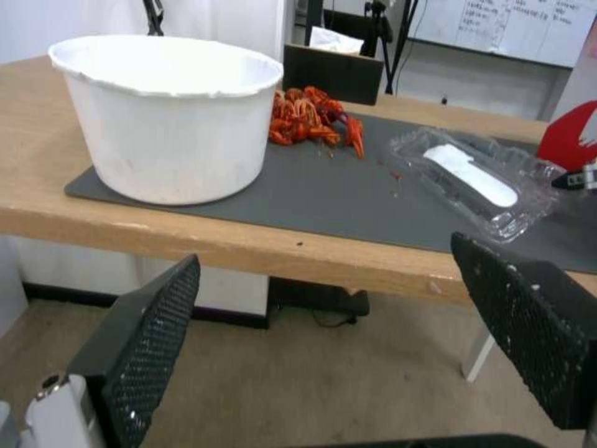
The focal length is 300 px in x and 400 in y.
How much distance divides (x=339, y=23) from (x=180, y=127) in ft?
8.468

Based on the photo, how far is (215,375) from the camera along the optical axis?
3.451 feet

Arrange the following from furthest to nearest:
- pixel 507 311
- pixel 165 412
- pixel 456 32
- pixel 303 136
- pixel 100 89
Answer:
pixel 456 32 > pixel 165 412 > pixel 303 136 > pixel 100 89 > pixel 507 311

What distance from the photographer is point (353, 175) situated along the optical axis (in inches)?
16.04

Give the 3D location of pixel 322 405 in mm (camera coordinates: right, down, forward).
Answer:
(82, 454, 1029)

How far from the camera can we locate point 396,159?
46.5 centimetres

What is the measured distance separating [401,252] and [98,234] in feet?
0.934

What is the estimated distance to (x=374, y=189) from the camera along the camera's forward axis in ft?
1.271

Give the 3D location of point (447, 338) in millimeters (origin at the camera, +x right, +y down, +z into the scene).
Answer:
(649, 362, 1316)

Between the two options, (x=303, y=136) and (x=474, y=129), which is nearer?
(x=303, y=136)

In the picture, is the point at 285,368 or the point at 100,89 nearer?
the point at 100,89

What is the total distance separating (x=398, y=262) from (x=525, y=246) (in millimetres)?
166

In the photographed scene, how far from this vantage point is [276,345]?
3.854 ft

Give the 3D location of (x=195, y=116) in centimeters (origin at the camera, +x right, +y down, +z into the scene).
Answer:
(-8.6, -7.0, 25.4)

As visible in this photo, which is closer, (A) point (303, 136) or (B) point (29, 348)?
(A) point (303, 136)

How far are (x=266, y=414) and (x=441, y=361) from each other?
0.729 metres

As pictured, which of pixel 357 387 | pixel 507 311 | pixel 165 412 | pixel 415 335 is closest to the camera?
pixel 507 311

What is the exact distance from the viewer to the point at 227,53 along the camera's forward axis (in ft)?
1.370

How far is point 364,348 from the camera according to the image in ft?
3.990

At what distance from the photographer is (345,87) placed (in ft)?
2.313

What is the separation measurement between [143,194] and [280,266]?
142mm

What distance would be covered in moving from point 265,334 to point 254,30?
817 mm

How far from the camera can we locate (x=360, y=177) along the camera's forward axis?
0.407 metres
